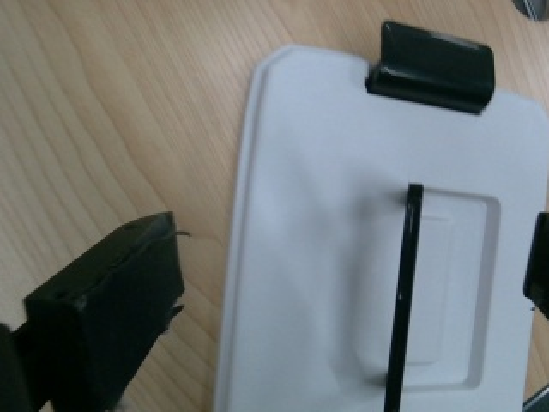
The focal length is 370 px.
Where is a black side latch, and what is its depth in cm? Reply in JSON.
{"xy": [433, 71], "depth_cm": 18.5}
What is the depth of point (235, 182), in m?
0.20
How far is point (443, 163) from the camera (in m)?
0.20
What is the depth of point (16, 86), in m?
0.17
